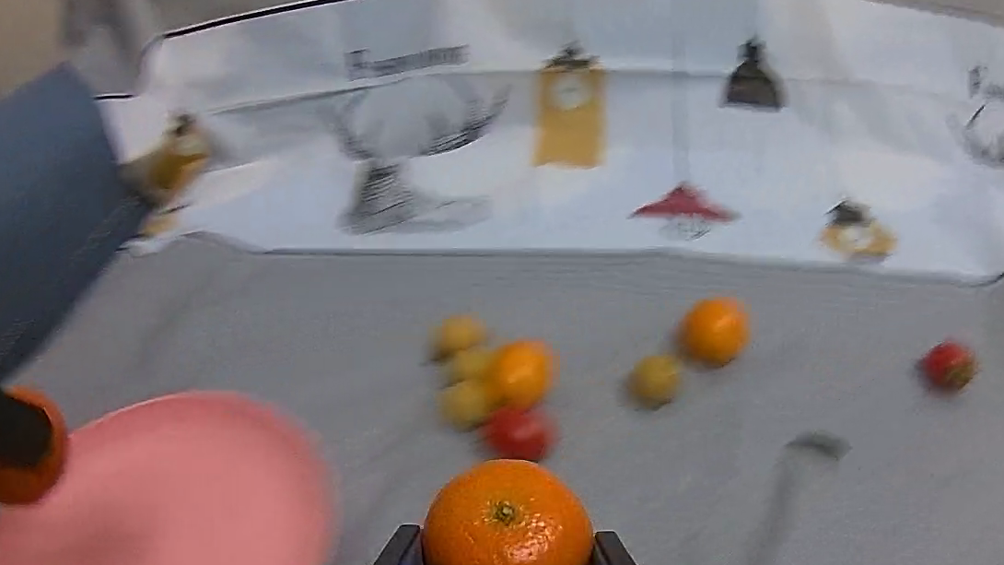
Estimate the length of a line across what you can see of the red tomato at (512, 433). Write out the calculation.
Real size ≈ 3.6 cm
Opposite edges: (484, 433), (556, 435)
Size in pixels = √((556 - 484)² + (435 - 433)²) = 72 px
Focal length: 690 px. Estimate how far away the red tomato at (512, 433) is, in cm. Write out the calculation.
Distance from the camera = focal length · real size / size in pixels = 690 · 3.6 / 72 = 34.5 cm
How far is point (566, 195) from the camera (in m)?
0.542
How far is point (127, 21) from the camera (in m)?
0.526
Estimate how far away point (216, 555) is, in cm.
30.6
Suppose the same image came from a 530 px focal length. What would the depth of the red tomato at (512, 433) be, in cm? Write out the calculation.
Distance from the camera = focal length · real size / size in pixels = 530 · 3.6 / 72 = 26.5 cm
